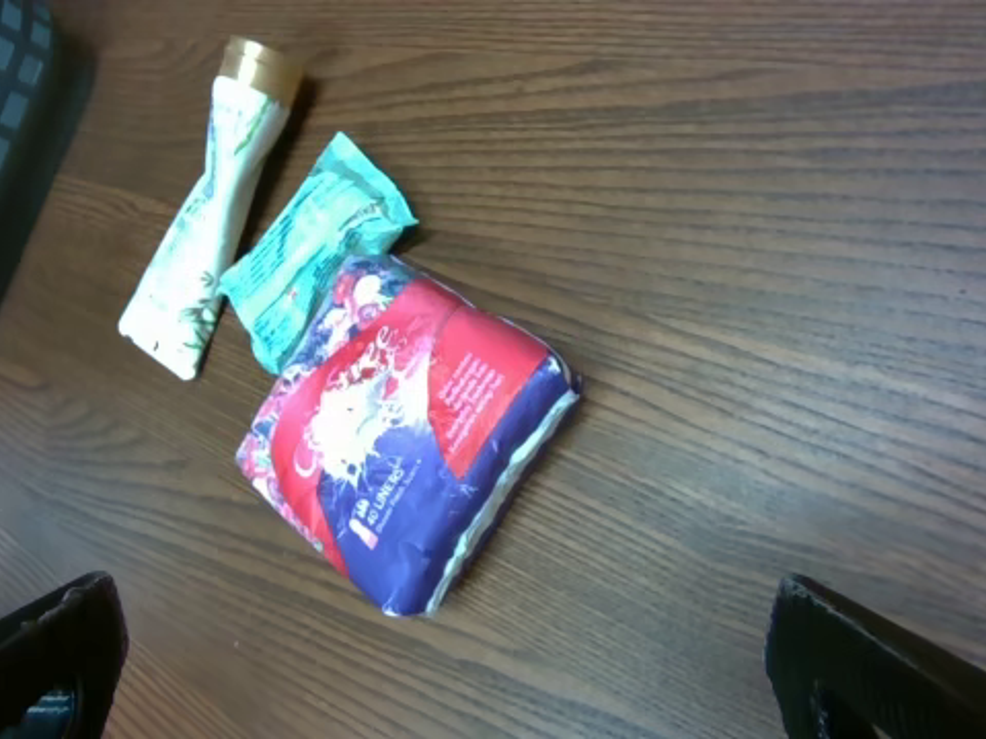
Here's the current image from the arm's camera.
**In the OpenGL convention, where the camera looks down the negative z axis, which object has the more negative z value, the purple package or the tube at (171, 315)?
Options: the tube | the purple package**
the tube

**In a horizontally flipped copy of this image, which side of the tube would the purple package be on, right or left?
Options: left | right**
left

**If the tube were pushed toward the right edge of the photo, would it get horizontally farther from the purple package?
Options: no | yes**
no

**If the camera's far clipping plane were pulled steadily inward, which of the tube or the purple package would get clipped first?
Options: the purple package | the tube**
the tube

